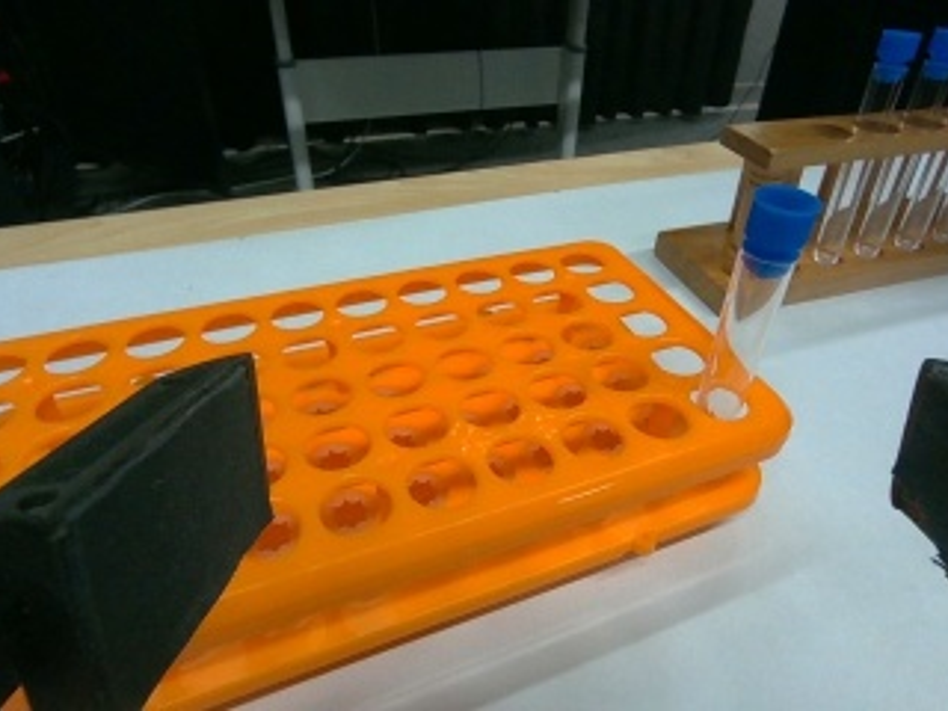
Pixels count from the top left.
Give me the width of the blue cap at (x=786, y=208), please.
0.6 inches
